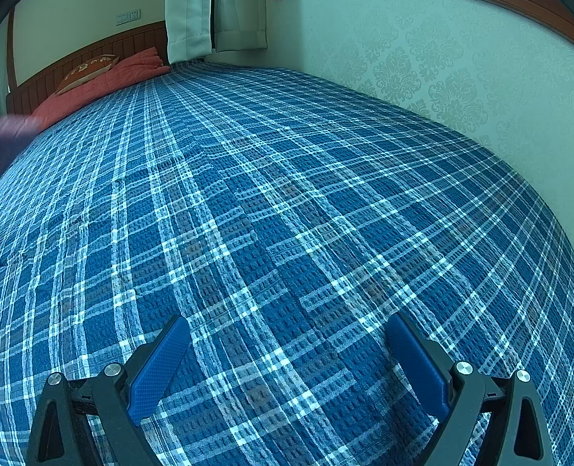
What depth would a depth sensor at the camera report for the surface at (248, 255), in centimeters?
approximately 13.1 centimetres
Say the depth of the patterned wall @ (445, 70). Answer in centimeters.
approximately 27.5 centimetres
whats closer to the camera the surface at (438, 232) or the surface at (105, 345)
the surface at (105, 345)
camera to the surface at (114, 322) distance pls
Answer in centimeters.
approximately 9.7 centimetres
Who's closer to the camera, the surface at (401, 319) or the surface at (453, 92)?
the surface at (401, 319)
The surface at (438, 232) is how far from the patterned wall @ (445, 70), in centimeters?
approximately 34.0 centimetres
